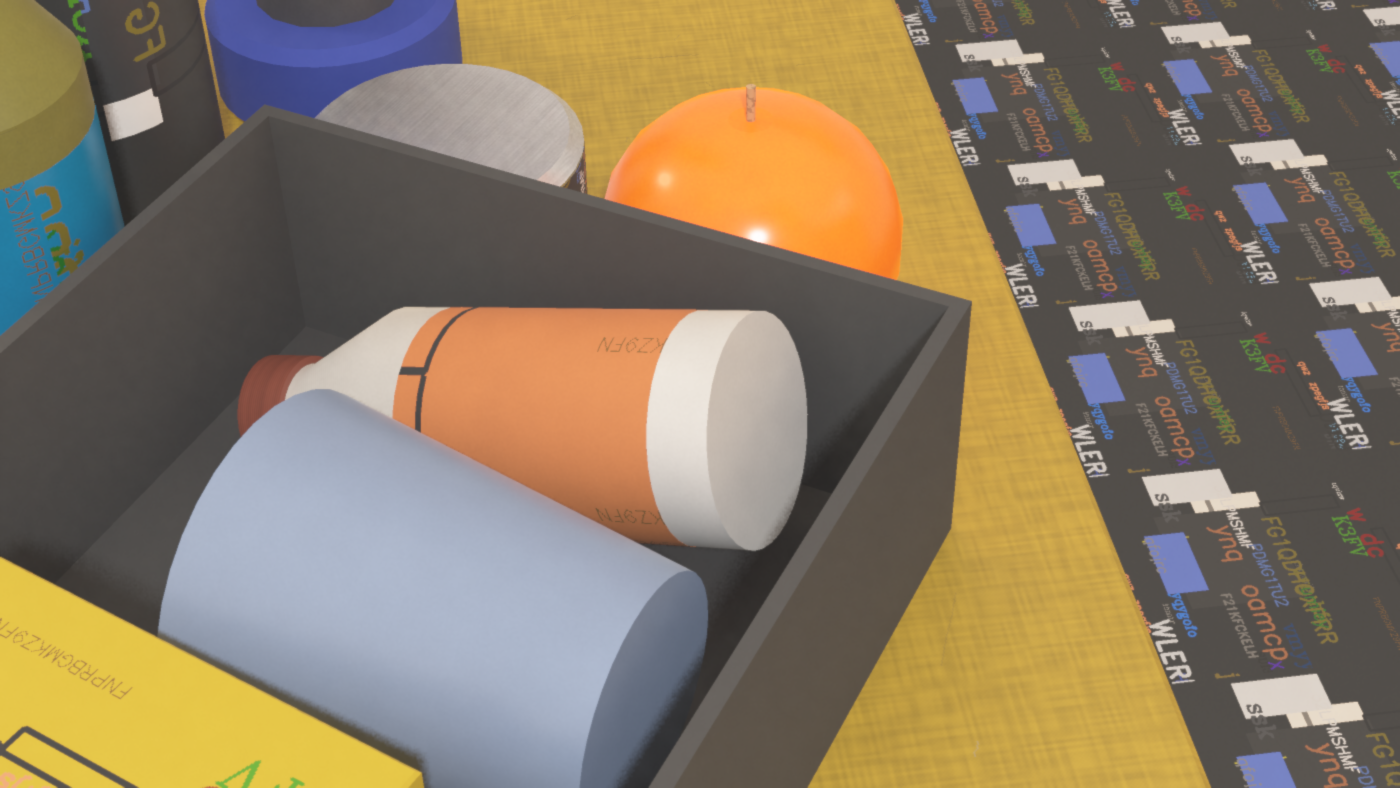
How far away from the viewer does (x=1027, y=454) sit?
0.562 meters

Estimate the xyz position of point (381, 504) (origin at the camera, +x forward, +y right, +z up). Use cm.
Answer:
(43.2, -6.6, -2.3)

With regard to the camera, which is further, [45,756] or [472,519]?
[472,519]

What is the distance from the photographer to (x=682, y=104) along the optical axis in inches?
22.25

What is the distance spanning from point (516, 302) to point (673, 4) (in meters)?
0.219

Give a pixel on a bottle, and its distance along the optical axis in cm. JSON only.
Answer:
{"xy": [589, 408], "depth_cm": 47.7}

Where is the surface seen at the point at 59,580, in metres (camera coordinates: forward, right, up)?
(0.527, -0.161, -0.047)

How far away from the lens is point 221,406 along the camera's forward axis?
1.882 ft

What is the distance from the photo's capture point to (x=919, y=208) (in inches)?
25.44

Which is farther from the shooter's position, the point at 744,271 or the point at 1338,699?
the point at 1338,699

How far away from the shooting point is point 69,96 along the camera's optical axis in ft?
1.669

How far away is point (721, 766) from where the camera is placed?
0.410m

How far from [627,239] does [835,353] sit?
0.059 m

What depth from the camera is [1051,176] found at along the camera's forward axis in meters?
2.280

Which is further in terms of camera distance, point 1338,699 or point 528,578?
point 1338,699

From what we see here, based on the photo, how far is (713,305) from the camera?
0.525 meters

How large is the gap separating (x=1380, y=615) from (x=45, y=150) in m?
1.501

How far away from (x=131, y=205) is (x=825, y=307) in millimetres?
214
